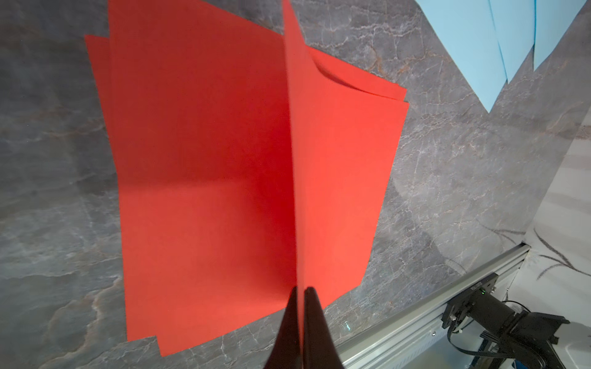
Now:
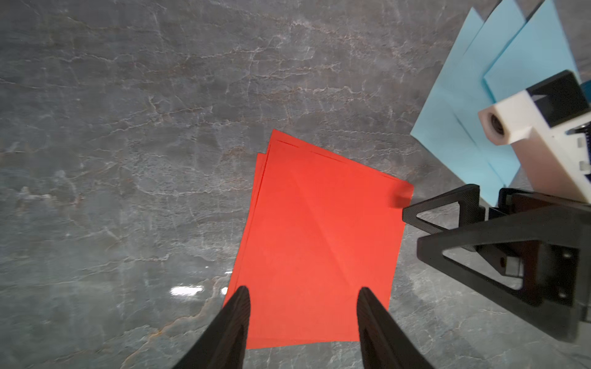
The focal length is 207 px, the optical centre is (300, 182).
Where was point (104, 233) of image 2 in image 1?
out of view
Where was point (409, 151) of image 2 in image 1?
[405, 30]
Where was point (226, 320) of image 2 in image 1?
on the gripper
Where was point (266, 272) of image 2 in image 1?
[188, 260]
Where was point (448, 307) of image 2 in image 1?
[423, 232]
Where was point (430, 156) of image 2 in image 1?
[433, 38]
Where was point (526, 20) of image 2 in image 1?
out of view
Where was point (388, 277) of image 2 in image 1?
[365, 219]
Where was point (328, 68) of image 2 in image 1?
out of view
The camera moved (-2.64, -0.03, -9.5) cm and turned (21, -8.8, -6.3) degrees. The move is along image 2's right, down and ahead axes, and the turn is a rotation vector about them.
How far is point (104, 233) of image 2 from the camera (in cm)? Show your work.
Match in image 1: out of view, so can't triangulate
Depth by eye ≈ 17.5 cm
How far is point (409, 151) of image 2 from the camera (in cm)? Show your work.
Match in image 1: (405, 30)
Lens distortion: small, but non-square pixels can throw off triangulation
Depth by eye ≈ 26.4 cm
